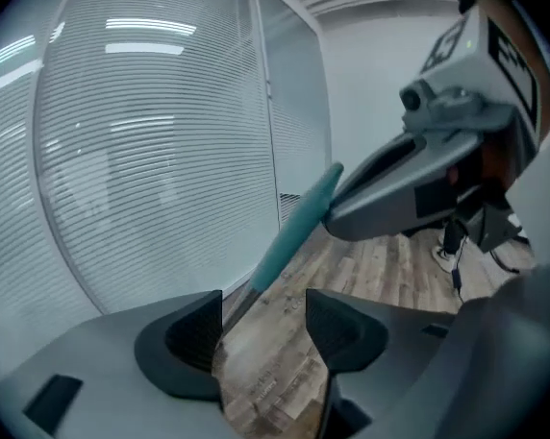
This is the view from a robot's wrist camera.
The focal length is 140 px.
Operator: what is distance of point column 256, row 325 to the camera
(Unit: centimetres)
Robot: 60.3
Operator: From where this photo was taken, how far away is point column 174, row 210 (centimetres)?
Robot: 51.6
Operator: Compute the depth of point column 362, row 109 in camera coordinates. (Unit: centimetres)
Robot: 135.8
